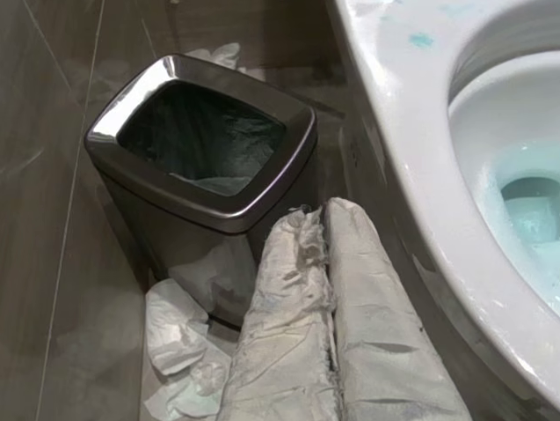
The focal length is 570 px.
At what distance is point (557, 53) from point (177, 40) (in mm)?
681

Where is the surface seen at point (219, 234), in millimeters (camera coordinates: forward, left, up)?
(581, 62, -26)

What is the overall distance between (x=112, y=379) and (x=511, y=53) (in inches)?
21.27

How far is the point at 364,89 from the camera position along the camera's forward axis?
1.587 ft

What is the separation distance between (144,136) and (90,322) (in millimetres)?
223

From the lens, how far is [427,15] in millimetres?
490

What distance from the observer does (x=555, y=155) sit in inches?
22.27

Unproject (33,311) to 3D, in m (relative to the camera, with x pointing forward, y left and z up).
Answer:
(0.490, 0.218, -0.089)

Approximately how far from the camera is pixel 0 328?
17.06 inches

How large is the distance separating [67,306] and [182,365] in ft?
0.731

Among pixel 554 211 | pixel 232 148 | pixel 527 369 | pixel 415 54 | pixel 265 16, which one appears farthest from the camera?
pixel 265 16

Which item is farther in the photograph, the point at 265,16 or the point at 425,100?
the point at 265,16

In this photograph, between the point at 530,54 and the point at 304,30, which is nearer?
the point at 530,54

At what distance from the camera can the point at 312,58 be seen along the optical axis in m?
1.047

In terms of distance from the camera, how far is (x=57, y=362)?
0.521 metres

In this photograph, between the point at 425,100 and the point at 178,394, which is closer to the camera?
the point at 425,100

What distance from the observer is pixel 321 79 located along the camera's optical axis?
1.048 m

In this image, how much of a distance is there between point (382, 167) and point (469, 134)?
0.351 ft

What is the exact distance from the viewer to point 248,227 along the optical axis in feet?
1.823

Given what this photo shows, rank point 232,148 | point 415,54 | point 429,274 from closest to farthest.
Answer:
point 429,274, point 415,54, point 232,148

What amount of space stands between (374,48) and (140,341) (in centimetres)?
49.9

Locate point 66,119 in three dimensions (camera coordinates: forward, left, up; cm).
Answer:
(61.2, 23.0, 9.7)

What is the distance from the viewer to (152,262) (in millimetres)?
769
